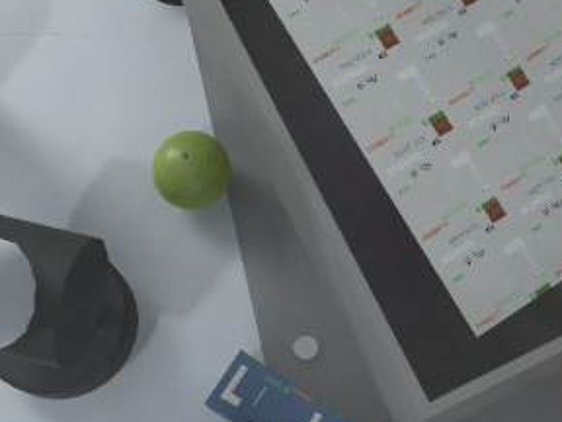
closer to camera: the point at (x=326, y=381) or the point at (x=404, y=198)?
A) the point at (x=404, y=198) B) the point at (x=326, y=381)
A)
Which is the more faraway one, the point at (x=328, y=338) or the point at (x=465, y=227)?
A) the point at (x=328, y=338) B) the point at (x=465, y=227)
A)
From where this photo was taken, how far away is the point at (x=424, y=215)?
A) 111.3 in B) 238.2 in C) 52.0 in D) 24.3 in
D)
